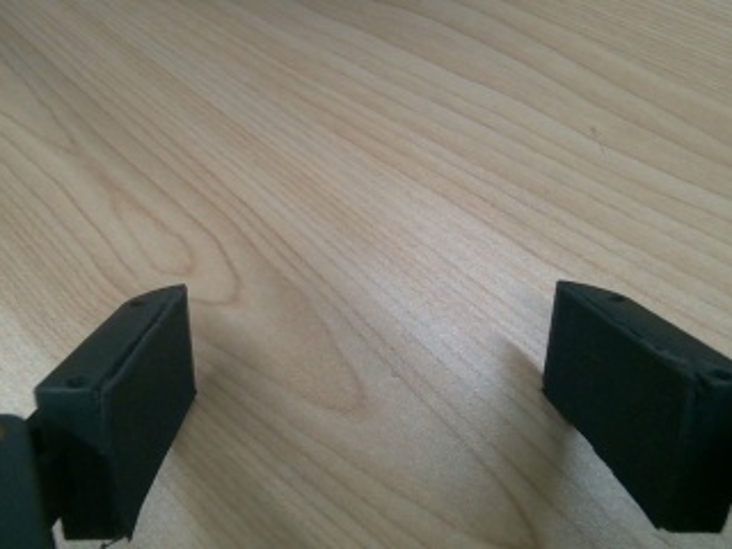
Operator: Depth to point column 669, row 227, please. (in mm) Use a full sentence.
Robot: From where the picture was taken, point column 669, row 227 is about 129mm away.
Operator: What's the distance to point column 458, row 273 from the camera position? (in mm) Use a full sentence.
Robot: From the lens, point column 458, row 273 is about 118mm away.
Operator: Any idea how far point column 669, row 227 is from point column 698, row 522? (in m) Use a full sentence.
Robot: Between point column 669, row 227 and point column 698, row 522, the distance is 0.084m.
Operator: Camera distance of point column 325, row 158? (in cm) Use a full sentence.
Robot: From where the picture was taken, point column 325, row 158 is about 13.4cm away.
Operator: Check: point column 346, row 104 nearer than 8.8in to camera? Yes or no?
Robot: Yes
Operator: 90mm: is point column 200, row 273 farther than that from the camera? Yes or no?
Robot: Yes
